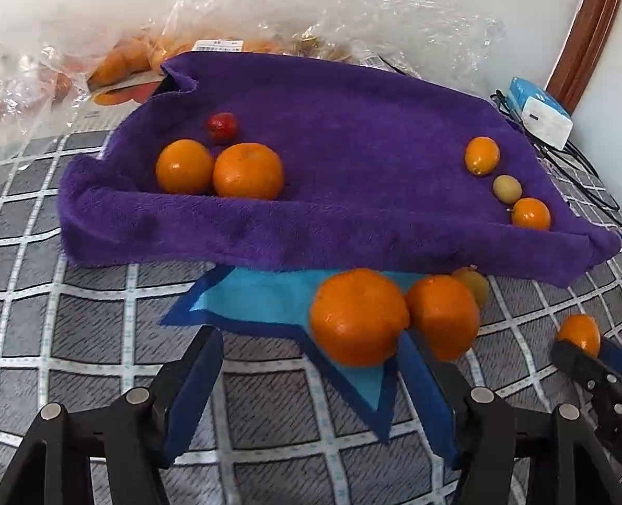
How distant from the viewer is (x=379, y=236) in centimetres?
15.2

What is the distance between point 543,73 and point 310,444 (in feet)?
2.374

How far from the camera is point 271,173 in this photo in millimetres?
167

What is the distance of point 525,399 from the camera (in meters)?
0.136

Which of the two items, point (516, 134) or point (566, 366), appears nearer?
point (566, 366)

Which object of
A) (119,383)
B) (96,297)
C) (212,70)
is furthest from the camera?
(212,70)

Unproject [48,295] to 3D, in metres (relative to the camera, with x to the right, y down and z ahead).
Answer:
(-0.132, 0.022, 0.121)

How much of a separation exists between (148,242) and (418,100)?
0.939 ft

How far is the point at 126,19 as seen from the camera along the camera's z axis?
0.938 ft

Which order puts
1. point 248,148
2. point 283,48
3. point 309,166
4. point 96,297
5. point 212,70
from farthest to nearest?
1. point 283,48
2. point 212,70
3. point 309,166
4. point 248,148
5. point 96,297

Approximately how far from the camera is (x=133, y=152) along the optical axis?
15.8 centimetres

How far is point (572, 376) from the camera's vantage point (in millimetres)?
132

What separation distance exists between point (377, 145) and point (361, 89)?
0.278ft

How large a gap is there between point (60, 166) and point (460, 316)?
0.871 feet

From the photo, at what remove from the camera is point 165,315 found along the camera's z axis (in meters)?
0.136

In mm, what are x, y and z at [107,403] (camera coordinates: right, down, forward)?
(-85, 63, 104)

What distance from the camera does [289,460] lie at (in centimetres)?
10.6

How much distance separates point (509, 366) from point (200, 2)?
442 millimetres

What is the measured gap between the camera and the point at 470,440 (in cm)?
6.1

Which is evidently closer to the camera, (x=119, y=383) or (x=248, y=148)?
(x=119, y=383)

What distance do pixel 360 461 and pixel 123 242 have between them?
14.5cm

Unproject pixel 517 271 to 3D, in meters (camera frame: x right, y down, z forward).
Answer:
(0.139, 0.013, 0.184)

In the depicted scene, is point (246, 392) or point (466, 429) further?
point (246, 392)
